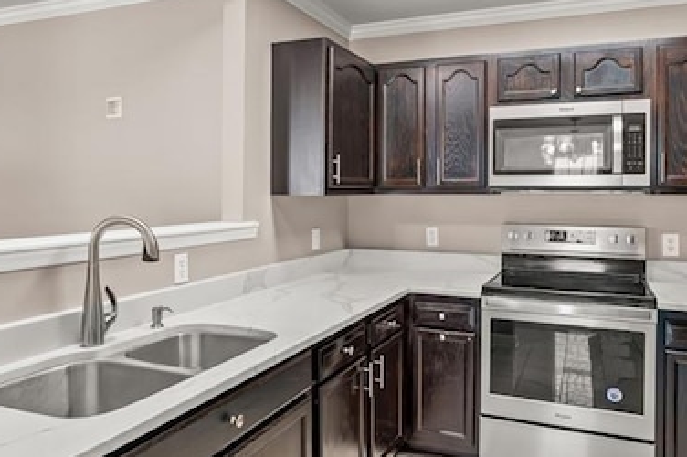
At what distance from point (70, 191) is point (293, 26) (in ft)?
5.39

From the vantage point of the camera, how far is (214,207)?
2979 millimetres

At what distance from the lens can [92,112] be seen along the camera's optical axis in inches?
131

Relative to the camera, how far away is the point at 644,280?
2899 millimetres

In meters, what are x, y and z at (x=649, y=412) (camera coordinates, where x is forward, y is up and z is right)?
(2.45, -0.80, 1.35)

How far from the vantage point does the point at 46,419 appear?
132 centimetres

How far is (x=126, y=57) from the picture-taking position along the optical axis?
3.18m

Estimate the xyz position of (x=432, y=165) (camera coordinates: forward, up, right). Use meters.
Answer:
(3.09, 0.36, 0.50)

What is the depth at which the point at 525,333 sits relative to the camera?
8.68ft

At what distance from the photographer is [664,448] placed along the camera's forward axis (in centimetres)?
246

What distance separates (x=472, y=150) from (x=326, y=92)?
0.86 metres

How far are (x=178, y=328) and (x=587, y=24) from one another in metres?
2.68

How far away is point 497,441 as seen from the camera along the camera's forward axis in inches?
108

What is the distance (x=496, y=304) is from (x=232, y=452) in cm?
151

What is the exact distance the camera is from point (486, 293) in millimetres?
2709

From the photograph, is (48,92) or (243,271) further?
(48,92)

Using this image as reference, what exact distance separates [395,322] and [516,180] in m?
0.96

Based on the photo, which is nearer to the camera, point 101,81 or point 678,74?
point 678,74

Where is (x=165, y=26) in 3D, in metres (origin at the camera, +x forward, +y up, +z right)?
(3.06, 1.12, -0.97)

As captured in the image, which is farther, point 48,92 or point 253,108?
point 48,92

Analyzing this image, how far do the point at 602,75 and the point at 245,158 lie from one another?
182 centimetres
